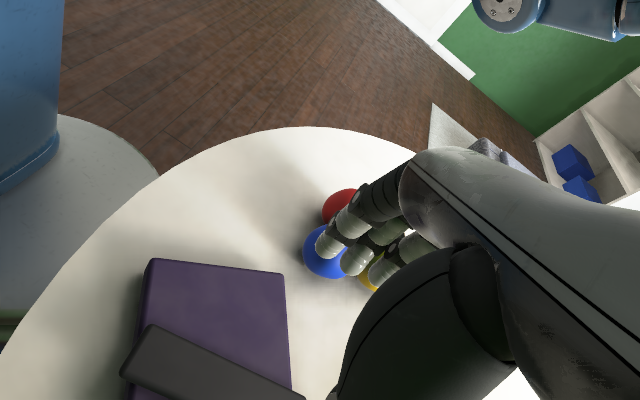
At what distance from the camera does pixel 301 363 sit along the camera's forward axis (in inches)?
17.38

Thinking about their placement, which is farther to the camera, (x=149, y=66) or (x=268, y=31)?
(x=268, y=31)

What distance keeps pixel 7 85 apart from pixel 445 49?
4202 millimetres

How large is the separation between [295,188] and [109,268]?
0.30 metres

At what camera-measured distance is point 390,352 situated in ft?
0.33

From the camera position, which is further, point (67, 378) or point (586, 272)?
point (67, 378)

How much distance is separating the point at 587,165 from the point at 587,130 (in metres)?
0.42

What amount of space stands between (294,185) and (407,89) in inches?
106.23

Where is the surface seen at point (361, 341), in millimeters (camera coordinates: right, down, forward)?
(13, 43, 111)

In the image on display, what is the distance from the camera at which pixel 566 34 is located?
3.64 m

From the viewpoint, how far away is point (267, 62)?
6.895ft

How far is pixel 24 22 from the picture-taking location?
1.747 feet

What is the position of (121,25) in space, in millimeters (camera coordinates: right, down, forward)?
(-895, -787, 1624)

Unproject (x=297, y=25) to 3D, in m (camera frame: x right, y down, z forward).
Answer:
(-0.161, -1.246, 2.571)

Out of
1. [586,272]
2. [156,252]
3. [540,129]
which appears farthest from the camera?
[540,129]

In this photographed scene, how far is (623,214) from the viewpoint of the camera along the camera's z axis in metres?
0.08

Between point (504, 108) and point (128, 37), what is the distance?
13.309ft

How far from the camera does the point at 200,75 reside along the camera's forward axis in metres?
1.73

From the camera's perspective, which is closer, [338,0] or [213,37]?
[213,37]

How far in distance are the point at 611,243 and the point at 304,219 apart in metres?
0.51

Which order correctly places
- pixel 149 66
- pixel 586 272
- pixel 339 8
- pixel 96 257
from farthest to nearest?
pixel 339 8, pixel 149 66, pixel 96 257, pixel 586 272

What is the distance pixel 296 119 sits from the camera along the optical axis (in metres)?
1.95

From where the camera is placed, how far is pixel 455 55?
4041 mm
